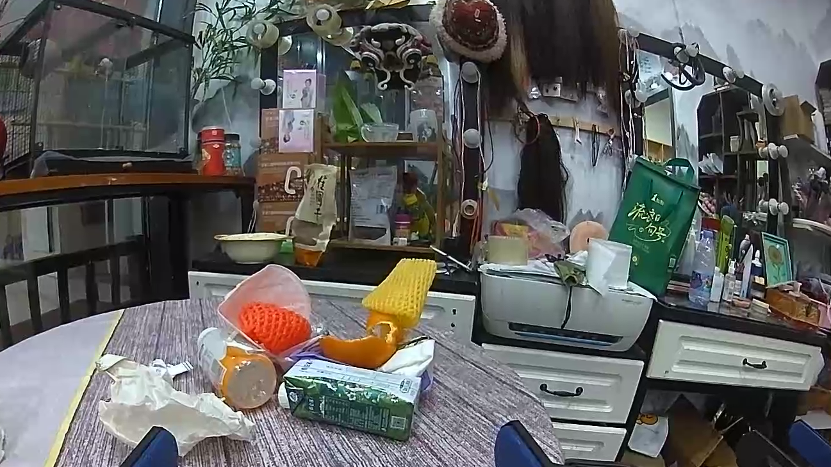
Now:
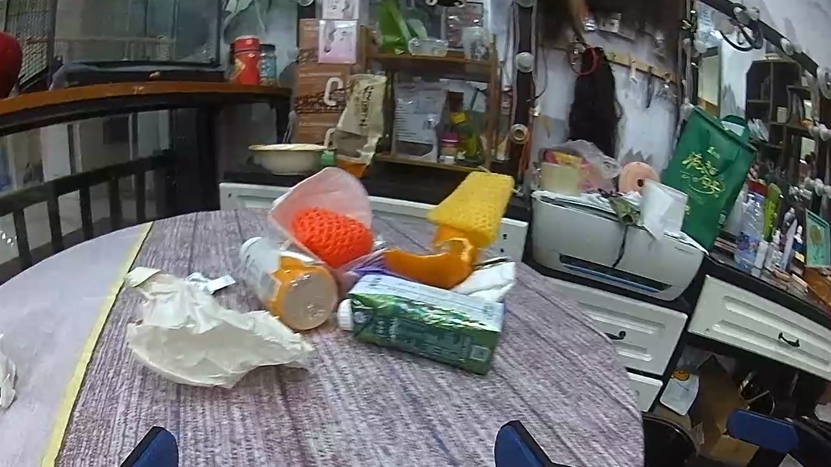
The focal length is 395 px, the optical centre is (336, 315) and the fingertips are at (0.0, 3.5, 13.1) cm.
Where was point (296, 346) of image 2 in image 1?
[235, 421]
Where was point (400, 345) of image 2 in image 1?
[329, 419]
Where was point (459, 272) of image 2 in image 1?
[383, 352]
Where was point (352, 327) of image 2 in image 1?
[289, 406]
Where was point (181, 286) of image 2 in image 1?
[142, 371]
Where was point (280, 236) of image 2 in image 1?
[229, 327]
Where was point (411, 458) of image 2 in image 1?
out of view
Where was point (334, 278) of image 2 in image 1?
[274, 364]
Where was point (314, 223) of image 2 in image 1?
[256, 316]
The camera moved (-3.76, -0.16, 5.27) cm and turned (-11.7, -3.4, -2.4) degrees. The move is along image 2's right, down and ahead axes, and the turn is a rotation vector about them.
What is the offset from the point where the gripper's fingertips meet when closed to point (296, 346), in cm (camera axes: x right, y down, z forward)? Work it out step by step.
Match in image 1: (235, 421)
Lens distortion: too large to triangulate
Depth by eye ~ 25.7 cm
Right of the camera = (x - centre x) * depth / focal length = (296 - 336) * 25.7 / 395 = -2.6 cm
Down from the camera = (y - centre y) * depth / focal length = (346 - 315) * 25.7 / 395 = 2.0 cm
Offset = (right, down, depth) - fingertips = (-2.6, 2.0, 25.7) - (0.0, 3.5, 13.1) = (-2.6, -1.5, 12.6) cm
Would the fingertips close on that exact spot? no
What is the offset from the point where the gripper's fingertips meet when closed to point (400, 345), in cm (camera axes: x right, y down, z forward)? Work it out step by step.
Match in image 1: (329, 419)
Lens distortion: small
Corrected for the turn = (329, 419) rotated by (11.7, 3.4, 2.4) degrees = (350, 336)
Parallax in x = 350 - 400 = -50 px
Pixels from centre = 350 - 336 = 14 px
Depth = (focal length * move right - pixels from centre * move ahead) / parallax = (395 * (-3.76) - 14 * 5.27) / (-50) = (-1485.2 - 73.78) / (-50) = -1558.98 / (-50) = 31.2 cm
Right of the camera = (x - centre x) * depth / focal length = (400 - 336) * 31.2 / 395 = 5.1 cm
Down from the camera = (y - centre y) * depth / focal length = (345 - 315) * 31.2 / 395 = 2.4 cm
Offset = (right, down, depth) - fingertips = (5.1, 2.4, 31.2) - (0.0, 3.5, 13.1) = (5.1, -1.1, 18.1) cm
Would the fingertips close on that exact spot? no
